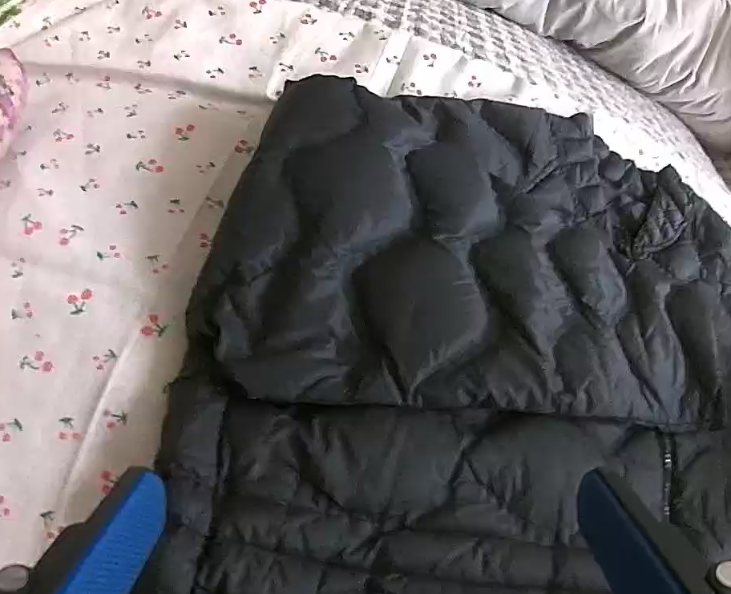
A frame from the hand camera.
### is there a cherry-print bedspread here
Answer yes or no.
yes

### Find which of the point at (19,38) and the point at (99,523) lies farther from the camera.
point at (19,38)

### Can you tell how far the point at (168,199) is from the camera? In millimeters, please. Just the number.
276

